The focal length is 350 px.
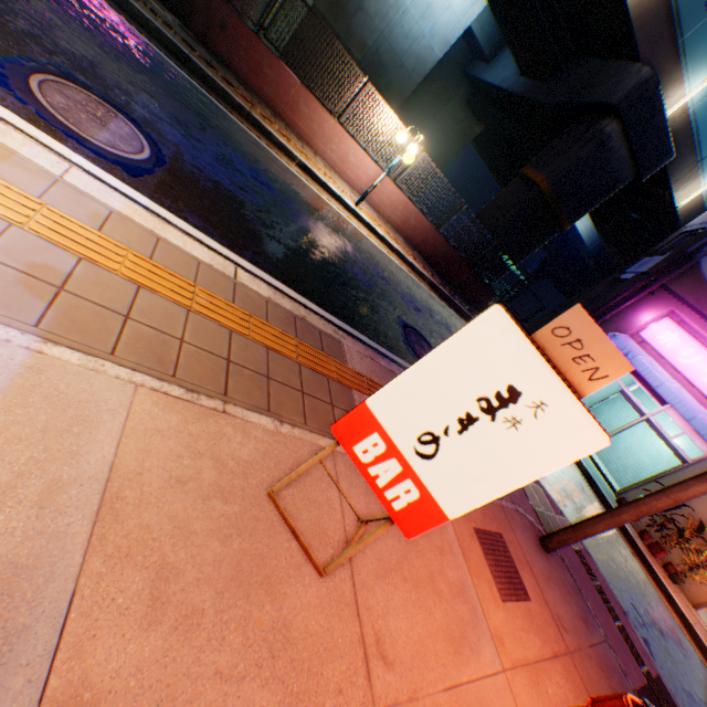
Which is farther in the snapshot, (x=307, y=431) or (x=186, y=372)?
(x=307, y=431)

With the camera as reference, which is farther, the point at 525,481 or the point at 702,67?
the point at 702,67

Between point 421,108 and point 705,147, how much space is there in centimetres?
1414

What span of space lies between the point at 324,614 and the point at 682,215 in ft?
77.8

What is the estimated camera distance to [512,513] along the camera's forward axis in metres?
4.73

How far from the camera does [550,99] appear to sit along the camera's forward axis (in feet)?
47.6

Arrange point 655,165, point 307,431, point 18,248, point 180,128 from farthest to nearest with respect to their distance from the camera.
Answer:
point 655,165 > point 180,128 > point 307,431 > point 18,248

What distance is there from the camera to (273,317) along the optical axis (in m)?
3.39

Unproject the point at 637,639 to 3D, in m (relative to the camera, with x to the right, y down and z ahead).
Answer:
(4.26, 4.28, 5.29)

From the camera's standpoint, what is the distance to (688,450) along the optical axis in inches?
536

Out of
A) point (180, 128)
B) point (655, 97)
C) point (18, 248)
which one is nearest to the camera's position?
point (18, 248)

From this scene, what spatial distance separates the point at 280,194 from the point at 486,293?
11.6m

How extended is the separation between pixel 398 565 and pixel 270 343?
2019 mm

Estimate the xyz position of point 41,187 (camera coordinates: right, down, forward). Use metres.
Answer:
(-2.05, -1.09, 2.32)

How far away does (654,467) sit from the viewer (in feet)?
46.3

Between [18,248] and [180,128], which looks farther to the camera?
[180,128]

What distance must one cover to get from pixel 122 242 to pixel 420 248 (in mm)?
11841

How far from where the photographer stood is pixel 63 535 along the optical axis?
137 cm

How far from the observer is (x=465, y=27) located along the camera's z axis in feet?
57.7

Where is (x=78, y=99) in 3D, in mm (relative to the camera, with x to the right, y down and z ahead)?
(-2821, -2605, 3633)

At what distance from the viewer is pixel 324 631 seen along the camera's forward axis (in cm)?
189

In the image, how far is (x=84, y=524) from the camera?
144cm

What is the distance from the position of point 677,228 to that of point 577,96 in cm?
966
